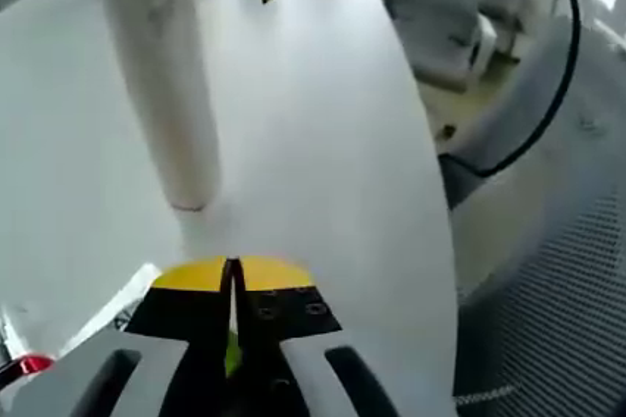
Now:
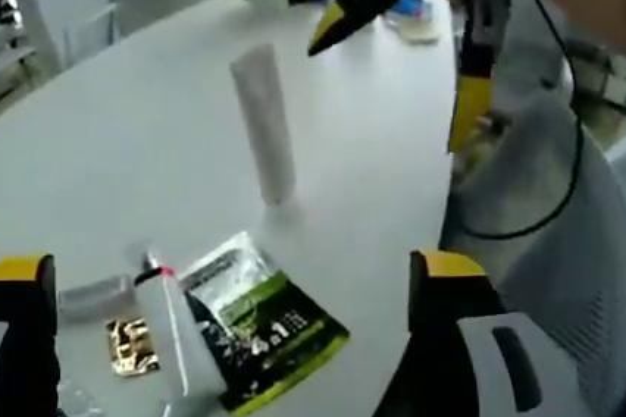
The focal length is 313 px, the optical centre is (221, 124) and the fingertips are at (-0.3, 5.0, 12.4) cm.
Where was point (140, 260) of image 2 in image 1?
out of view
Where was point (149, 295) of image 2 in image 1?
[15, 405]
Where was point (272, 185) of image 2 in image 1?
[185, 184]
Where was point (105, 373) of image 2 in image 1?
out of view
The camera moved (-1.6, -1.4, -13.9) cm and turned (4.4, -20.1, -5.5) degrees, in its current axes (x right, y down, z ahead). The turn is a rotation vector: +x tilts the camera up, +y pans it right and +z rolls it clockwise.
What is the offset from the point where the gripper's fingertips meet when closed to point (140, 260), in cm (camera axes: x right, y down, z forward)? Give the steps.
Same point in image 1: out of view, so can't triangulate
Depth by eye ≈ 26.9 cm
Right of the camera ≈ -7.7 cm
Down from the camera ≈ 13.0 cm
Offset = (right, down, depth) − fingertips = (-7.7, 13.0, 26.9) − (-0.3, 5.0, 12.4) = (-7.4, 8.0, 14.5) cm
Is that point where the fingertips would close? no
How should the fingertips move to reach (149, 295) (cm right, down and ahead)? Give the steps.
Same point in image 1: (15, 405)
Lens distortion: too large to triangulate
Depth by eye ≈ 23.4 cm
Right of the camera ≈ -6.2 cm
Down from the camera ≈ 14.8 cm
Offset = (right, down, depth) − fingertips = (-6.2, 14.8, 23.4) − (-0.3, 5.0, 12.4) = (-5.9, 9.8, 11.0) cm
Is that point where the fingertips would close? no
